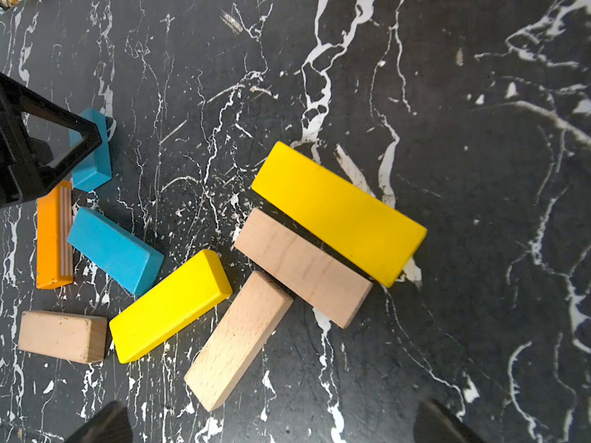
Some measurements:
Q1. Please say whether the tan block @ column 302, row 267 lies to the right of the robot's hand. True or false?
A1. True.

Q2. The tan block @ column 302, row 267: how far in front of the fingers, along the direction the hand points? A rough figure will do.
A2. 70 mm.

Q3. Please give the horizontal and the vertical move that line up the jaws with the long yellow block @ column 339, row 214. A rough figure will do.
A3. Right: 32 mm, up: 35 mm.

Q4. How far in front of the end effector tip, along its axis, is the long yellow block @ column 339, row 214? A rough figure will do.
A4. 77 mm.

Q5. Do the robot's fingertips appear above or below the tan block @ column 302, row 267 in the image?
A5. Below.

